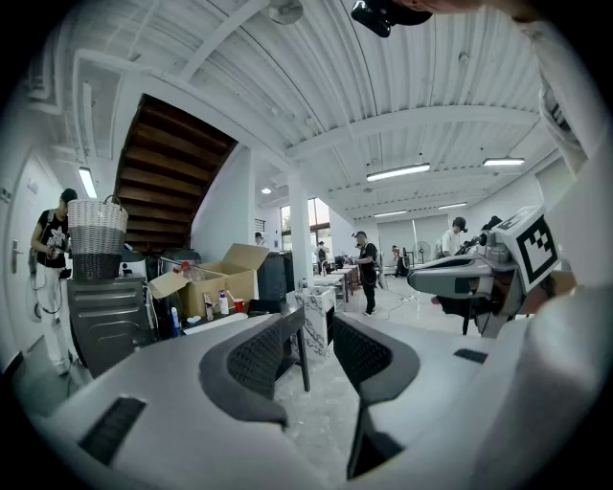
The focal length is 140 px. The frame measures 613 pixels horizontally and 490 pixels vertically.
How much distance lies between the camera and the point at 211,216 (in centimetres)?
194.4

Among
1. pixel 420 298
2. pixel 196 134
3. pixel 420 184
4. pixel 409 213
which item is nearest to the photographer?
pixel 196 134

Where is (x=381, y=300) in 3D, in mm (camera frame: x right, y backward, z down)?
(1724, -3020, 1310)

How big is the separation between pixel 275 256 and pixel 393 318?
7.388 ft

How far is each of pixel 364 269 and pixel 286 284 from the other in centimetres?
131.8

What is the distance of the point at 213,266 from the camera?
4.481 feet

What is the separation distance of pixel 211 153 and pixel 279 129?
3.113 ft

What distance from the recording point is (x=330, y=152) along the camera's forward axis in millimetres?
2136

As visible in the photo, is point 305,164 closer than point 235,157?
No

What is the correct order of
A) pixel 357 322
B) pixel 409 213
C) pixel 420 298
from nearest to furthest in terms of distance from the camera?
pixel 357 322
pixel 420 298
pixel 409 213

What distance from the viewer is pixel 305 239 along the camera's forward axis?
2.151 meters

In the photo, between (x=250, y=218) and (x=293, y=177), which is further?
(x=293, y=177)

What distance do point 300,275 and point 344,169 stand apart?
218.9cm

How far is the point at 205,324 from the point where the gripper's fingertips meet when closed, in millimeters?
970

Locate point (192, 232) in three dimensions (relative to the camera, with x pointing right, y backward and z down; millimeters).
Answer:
(-2132, -2293, -235)

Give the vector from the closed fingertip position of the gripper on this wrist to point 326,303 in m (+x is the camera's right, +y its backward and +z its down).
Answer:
(0.196, -1.387, 0.590)

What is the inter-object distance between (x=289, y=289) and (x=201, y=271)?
53.06 inches

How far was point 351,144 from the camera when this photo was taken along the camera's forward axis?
194.8 cm

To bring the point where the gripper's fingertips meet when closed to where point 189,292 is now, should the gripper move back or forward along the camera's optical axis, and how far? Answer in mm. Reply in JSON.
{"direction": "forward", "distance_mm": 698}

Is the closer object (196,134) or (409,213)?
(196,134)

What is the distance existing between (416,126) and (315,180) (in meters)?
2.035

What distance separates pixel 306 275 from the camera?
210.4 centimetres

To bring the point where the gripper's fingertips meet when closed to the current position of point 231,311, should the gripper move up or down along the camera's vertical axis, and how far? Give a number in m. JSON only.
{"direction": "down", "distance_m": 0.440}

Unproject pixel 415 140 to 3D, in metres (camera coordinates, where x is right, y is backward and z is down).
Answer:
(1.717, -1.686, -1.668)

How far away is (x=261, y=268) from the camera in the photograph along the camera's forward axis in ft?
5.764

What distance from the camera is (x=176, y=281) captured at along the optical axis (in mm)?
756

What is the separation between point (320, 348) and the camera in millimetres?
1413
